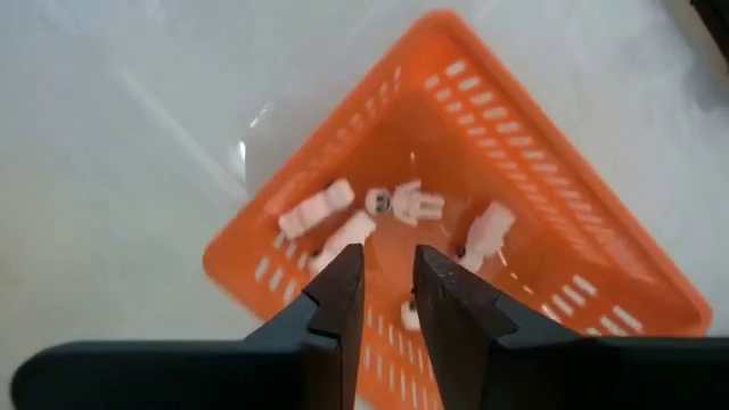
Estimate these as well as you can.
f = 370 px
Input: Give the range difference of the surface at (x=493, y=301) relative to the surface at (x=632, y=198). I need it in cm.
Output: Around -11 cm.
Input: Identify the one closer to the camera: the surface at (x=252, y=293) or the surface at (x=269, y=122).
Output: The surface at (x=252, y=293).
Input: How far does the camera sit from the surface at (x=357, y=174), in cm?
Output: Around 17 cm.
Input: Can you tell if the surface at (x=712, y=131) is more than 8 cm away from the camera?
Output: Yes.
